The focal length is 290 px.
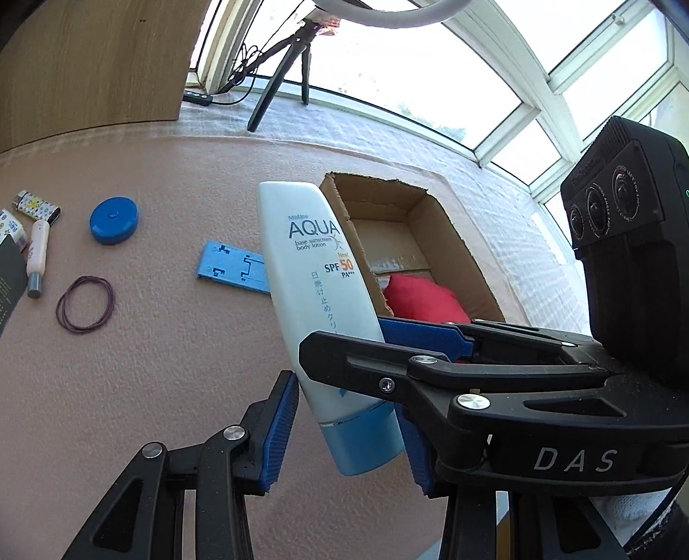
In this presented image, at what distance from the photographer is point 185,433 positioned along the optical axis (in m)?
0.149

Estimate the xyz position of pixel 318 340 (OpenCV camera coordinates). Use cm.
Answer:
(-0.8, 1.9, 8.9)

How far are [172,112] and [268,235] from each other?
347mm

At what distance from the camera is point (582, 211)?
0.264 feet

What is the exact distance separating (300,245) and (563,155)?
162.4 cm

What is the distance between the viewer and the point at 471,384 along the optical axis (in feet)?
0.203

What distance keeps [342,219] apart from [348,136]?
332 mm

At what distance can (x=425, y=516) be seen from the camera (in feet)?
0.611

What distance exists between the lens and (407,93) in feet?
1.989

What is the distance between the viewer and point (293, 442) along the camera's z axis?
0.182 meters

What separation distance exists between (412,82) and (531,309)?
60.3cm

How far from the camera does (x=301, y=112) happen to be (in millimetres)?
462

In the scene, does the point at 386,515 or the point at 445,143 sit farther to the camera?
the point at 445,143

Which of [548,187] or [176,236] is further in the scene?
[548,187]

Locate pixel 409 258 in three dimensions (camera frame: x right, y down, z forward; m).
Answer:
(0.081, -0.027, 0.352)

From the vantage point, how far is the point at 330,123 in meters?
0.486

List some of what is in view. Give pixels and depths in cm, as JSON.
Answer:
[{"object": "box", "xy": [344, 210], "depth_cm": 24.0}, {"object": "white AQUA sunscreen tube", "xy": [314, 284], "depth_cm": 10.6}, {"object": "blue round case", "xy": [113, 219], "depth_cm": 18.4}, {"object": "red pouch", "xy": [421, 298], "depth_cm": 25.5}]

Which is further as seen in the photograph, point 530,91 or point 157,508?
point 530,91
